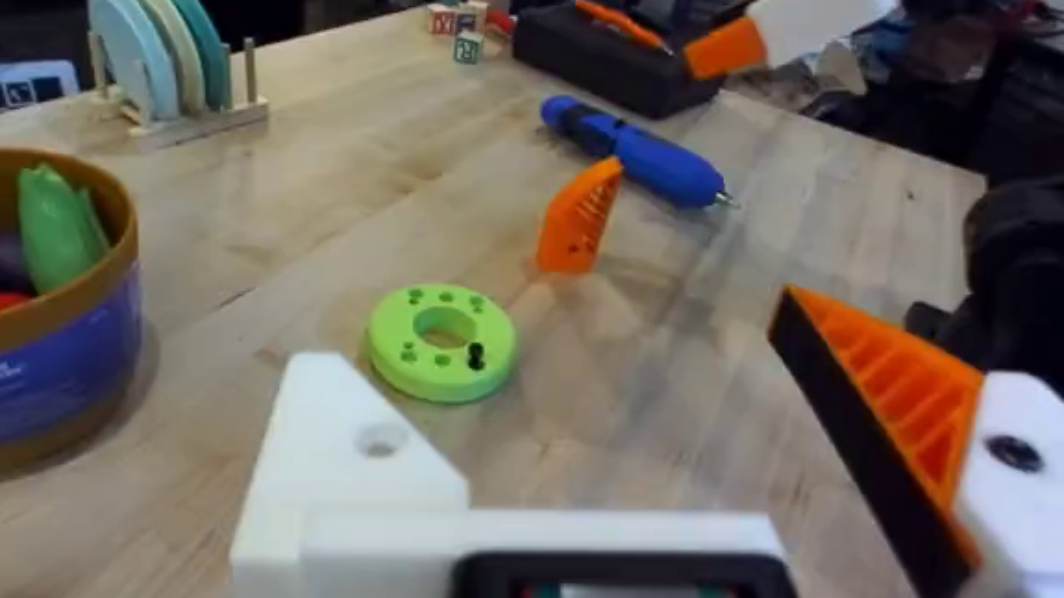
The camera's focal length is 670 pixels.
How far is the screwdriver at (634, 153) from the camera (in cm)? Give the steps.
Real size: about 21.1 cm
Opposite edges: (541, 107), (733, 203)
Size in the image = sqrt((733 - 541)^2 + (203 - 107)^2) = 215 px
Distance = focal length * real size / size in the image = 670 * 21.1 / 215 = 65.8 cm
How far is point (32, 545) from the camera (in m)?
0.279
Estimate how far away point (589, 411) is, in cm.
39.2
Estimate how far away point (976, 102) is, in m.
1.499
